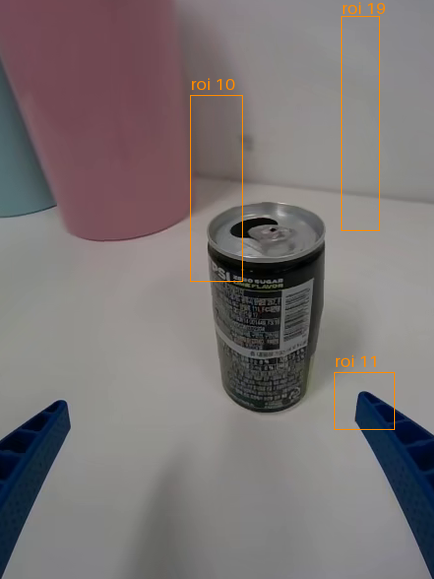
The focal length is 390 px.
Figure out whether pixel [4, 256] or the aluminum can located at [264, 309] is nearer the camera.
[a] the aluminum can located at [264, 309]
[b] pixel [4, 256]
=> a
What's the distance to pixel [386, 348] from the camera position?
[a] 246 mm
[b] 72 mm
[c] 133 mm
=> a
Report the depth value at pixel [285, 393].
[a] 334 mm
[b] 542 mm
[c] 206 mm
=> c
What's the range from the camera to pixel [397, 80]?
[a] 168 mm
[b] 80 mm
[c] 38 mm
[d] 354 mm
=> d
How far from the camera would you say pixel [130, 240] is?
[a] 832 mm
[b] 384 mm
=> b
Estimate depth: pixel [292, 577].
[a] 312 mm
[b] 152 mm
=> b
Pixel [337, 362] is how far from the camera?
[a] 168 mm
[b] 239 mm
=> b
